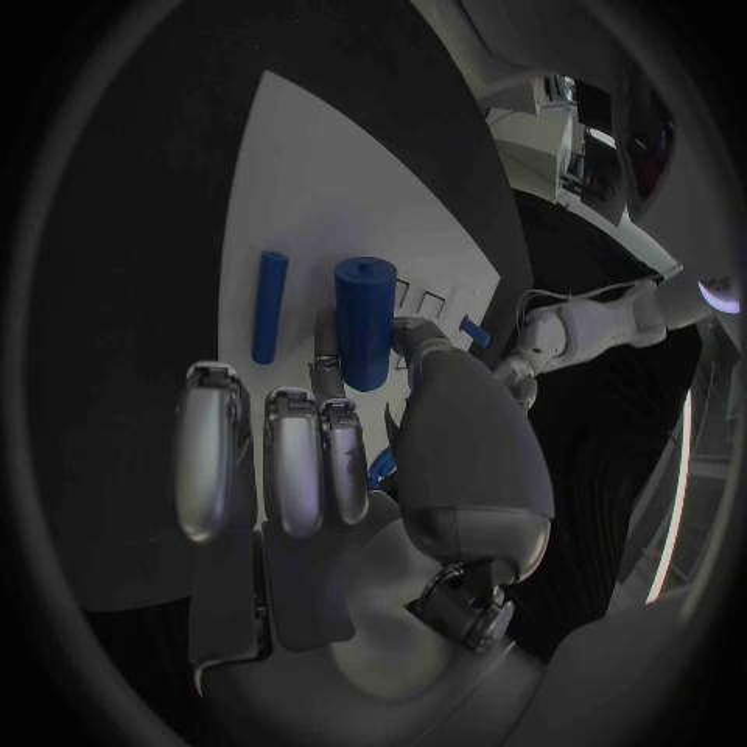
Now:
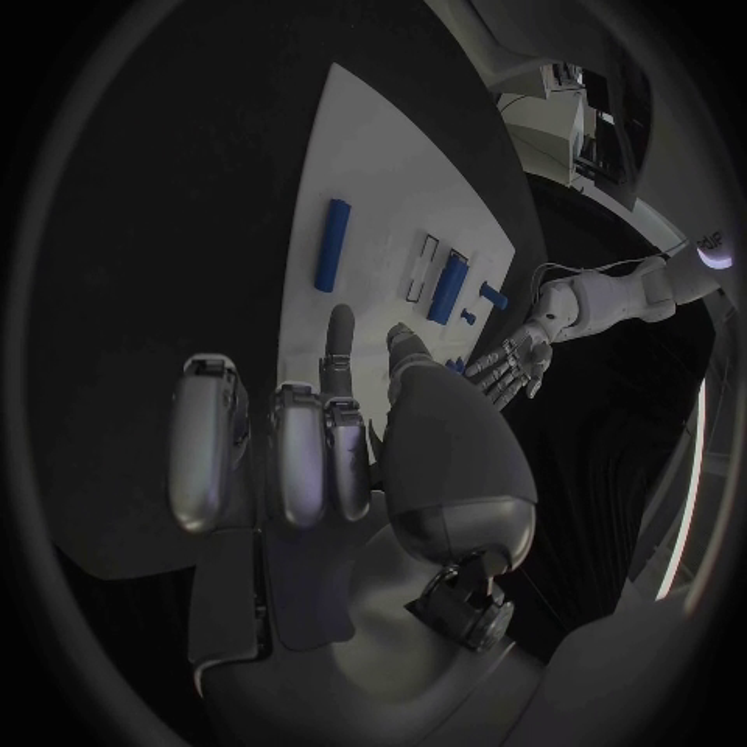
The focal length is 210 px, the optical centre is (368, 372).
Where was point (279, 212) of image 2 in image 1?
[203, 275]
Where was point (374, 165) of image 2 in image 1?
[323, 199]
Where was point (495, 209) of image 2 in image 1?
[478, 235]
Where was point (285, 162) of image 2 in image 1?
[205, 212]
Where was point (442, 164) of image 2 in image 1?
[415, 189]
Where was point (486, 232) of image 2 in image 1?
[467, 262]
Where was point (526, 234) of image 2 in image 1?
[511, 257]
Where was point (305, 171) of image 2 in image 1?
[230, 220]
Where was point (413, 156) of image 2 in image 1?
[376, 182]
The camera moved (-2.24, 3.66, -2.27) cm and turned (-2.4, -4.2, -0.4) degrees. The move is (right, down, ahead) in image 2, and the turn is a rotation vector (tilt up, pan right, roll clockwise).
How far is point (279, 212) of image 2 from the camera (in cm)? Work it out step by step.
Same point in image 1: (203, 275)
Lens distortion: too large to triangulate
Depth by eye ≈ 11.1 cm
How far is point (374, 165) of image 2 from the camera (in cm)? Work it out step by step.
Same point in image 1: (323, 199)
Lens distortion: too large to triangulate
Depth by eye ≈ 12.6 cm
